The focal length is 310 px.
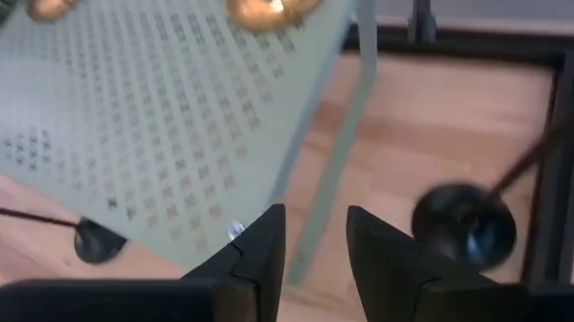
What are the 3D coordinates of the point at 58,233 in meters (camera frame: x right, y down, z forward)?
(-0.261, 0.082, 0.352)

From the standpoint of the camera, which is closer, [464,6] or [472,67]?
[472,67]

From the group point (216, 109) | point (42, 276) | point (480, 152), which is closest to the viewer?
point (216, 109)

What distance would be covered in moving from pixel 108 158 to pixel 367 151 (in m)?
0.194

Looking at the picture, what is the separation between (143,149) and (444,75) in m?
0.248

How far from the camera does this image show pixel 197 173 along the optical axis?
0.513 ft

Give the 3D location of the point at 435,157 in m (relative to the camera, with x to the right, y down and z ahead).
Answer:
(0.119, -0.003, 0.250)

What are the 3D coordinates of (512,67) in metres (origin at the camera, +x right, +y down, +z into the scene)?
(0.185, -0.077, 0.256)

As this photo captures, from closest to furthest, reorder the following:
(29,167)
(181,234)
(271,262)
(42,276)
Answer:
(271,262) → (181,234) → (29,167) → (42,276)

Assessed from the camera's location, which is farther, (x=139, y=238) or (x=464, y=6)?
(x=464, y=6)

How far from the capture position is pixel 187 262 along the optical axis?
0.459 feet

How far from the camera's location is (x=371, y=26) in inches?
10.25

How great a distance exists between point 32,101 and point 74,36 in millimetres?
58

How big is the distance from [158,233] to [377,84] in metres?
0.228

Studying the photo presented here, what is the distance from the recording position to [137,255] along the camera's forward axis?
1.008ft

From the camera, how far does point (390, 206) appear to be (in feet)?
0.813

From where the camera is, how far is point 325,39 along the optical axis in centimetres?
16.4

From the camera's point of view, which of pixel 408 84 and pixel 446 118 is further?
pixel 408 84

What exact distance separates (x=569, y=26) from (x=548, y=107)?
0.260 feet

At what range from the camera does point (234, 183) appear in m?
0.147

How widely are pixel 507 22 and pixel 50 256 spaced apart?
0.515 m

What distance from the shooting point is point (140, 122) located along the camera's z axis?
18.4cm

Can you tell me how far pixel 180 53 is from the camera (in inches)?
7.66
